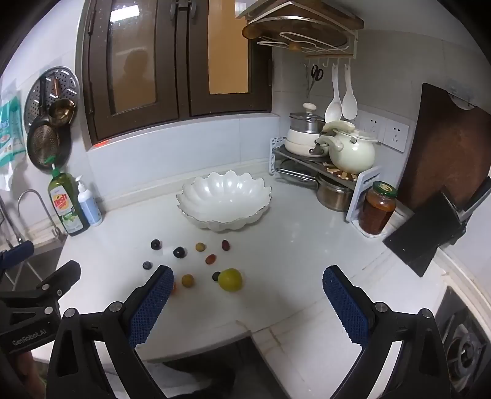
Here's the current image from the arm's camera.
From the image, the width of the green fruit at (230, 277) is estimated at 4.7 cm.
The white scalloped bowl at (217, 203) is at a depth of 61.0 cm.
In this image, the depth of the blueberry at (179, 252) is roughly 42.1 cm.
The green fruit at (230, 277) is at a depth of 34.3 cm.
